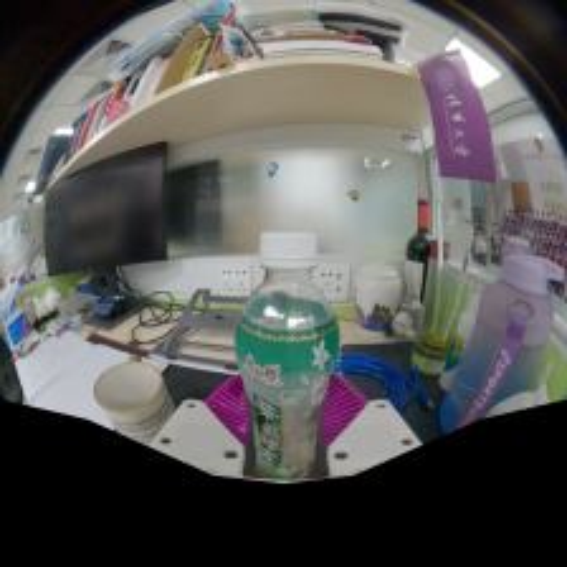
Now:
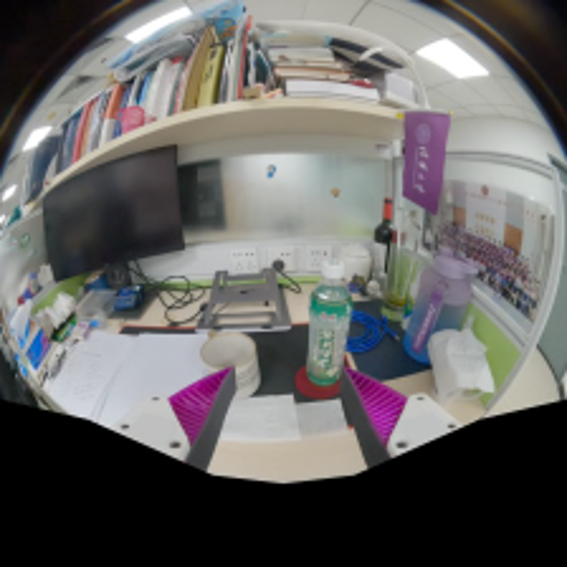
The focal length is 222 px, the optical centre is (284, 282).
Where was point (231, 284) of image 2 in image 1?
[214, 307]
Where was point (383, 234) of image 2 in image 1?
[418, 248]
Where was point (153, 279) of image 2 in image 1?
[138, 292]
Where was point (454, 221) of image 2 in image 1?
[515, 208]
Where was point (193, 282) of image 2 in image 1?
[178, 301]
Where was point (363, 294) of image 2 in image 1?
[388, 334]
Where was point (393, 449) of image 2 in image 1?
on the gripper
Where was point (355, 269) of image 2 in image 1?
[377, 296]
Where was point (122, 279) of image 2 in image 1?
[110, 287]
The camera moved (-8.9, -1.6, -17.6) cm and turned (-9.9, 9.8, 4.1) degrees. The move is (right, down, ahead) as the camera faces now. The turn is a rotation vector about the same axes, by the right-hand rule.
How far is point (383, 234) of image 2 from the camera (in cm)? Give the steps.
Match in image 1: (418, 248)
Lens distortion: too large to triangulate
Estimated depth ≈ 58.7 cm
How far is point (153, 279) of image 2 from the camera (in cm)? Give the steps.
Match in image 1: (138, 292)
Lens distortion: too large to triangulate
Estimated depth ≈ 68.7 cm
